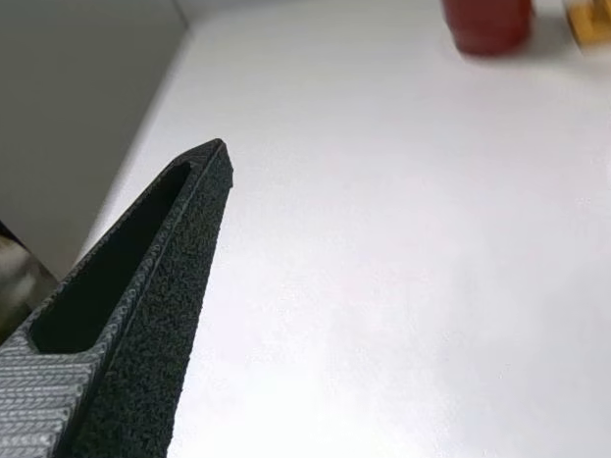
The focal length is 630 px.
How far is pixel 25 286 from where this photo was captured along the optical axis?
1.60 metres

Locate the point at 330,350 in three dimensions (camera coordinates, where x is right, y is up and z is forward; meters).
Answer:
(0.016, -0.067, 0.361)

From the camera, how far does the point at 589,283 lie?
1.073 ft

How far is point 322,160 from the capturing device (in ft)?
1.58

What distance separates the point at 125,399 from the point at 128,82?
814 mm

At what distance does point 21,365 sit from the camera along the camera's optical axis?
8.2 centimetres

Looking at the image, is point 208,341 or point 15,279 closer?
point 208,341

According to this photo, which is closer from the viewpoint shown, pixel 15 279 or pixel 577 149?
pixel 577 149

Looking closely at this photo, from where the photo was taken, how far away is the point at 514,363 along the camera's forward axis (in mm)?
313

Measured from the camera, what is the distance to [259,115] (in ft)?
1.82

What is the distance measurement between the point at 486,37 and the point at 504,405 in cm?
31.8

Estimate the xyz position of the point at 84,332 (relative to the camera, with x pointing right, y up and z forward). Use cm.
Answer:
(-2.7, -1.3, 8.9)

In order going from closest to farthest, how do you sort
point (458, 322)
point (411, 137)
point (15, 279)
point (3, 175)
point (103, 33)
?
point (458, 322) < point (411, 137) < point (103, 33) < point (3, 175) < point (15, 279)

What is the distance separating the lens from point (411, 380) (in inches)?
12.96

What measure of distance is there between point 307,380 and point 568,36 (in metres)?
0.35

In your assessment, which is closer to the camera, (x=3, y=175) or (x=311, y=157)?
(x=311, y=157)

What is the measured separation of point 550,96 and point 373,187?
152 millimetres

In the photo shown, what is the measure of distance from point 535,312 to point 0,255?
146.6 centimetres

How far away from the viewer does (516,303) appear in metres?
0.34

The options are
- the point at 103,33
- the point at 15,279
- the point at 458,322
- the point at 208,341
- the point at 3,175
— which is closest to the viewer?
the point at 458,322

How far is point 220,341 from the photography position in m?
0.39

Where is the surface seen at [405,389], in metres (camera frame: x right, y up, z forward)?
(0.052, -0.082, 0.326)

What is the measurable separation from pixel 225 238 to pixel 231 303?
6.1 centimetres
